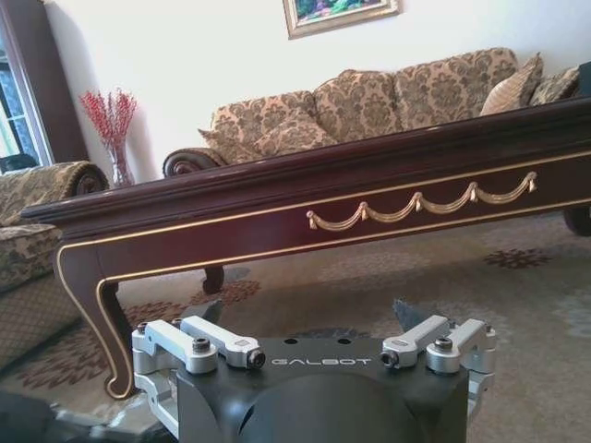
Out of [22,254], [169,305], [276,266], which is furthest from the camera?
[276,266]

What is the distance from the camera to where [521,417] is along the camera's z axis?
2.021 feet

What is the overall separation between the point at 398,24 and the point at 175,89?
172.8 cm

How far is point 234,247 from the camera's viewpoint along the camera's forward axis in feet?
2.62

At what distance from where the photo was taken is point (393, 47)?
102.26 inches

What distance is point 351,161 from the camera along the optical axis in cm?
71.7

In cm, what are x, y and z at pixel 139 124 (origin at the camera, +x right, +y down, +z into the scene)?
(-122.0, -80.5, 289.8)

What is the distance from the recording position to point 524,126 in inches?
26.39

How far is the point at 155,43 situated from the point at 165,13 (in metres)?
0.23

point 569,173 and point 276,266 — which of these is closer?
point 569,173

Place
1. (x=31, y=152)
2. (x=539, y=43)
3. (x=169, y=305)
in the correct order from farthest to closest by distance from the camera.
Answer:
(x=31, y=152) → (x=539, y=43) → (x=169, y=305)

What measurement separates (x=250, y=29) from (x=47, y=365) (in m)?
2.48

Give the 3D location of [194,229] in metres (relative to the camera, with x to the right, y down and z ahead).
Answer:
(-0.213, 0.012, 0.794)

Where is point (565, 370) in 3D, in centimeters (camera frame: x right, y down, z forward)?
(53.8, 28.8, 70.5)

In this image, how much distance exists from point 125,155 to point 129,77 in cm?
62.2

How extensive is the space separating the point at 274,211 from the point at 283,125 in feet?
5.60

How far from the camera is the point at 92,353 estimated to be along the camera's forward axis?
1199 millimetres

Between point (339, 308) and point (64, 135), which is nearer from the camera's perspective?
point (339, 308)

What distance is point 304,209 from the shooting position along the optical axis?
0.76 metres

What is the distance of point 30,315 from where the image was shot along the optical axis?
123.0 centimetres

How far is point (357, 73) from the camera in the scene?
8.090 ft

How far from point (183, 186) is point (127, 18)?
2.70m
